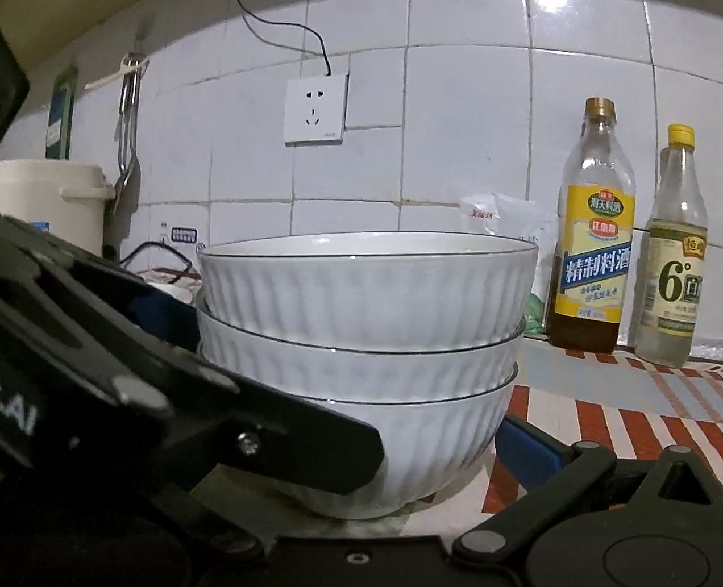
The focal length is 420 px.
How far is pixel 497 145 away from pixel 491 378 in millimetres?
409

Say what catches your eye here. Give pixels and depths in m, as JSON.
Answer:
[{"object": "tabletop", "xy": [676, 431], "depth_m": 0.208}]

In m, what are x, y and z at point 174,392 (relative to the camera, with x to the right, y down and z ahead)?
(-0.032, 0.016, 0.065)

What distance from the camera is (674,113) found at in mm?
354

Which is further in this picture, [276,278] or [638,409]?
[638,409]

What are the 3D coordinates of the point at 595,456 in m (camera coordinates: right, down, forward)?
(0.056, 0.038, 0.084)

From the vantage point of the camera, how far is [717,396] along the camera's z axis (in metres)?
0.260

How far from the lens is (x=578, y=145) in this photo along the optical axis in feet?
1.255

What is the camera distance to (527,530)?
5.6cm

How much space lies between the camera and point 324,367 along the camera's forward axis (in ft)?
0.317

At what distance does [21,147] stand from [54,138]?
12.08 inches

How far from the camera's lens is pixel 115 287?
0.485 feet

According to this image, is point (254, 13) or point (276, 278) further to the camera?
point (254, 13)

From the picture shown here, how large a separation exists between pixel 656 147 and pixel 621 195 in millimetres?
108

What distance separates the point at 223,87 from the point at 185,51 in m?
0.135

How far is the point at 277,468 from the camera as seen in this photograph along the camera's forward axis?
78mm

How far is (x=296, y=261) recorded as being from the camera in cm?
9.3
